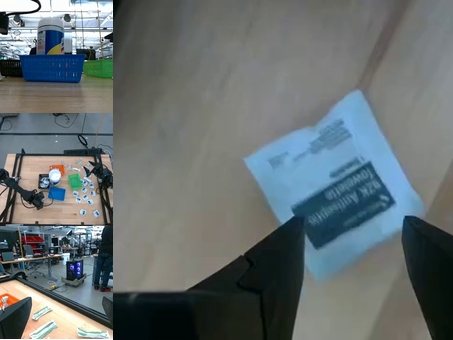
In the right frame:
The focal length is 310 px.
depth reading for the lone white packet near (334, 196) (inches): 4.9
